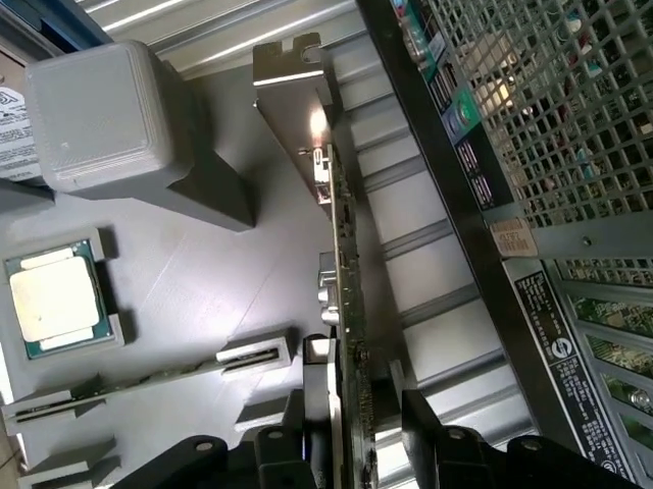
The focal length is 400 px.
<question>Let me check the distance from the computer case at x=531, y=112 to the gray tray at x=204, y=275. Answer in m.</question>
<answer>0.173 metres</answer>
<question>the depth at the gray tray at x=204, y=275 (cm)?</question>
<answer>22.1 centimetres</answer>
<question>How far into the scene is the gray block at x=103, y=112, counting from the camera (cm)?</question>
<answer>8.3 centimetres</answer>
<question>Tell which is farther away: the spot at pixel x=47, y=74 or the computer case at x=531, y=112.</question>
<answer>the computer case at x=531, y=112</answer>
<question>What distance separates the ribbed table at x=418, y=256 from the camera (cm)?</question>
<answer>22.5 centimetres</answer>
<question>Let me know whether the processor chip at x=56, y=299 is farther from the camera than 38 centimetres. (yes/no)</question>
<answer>no</answer>
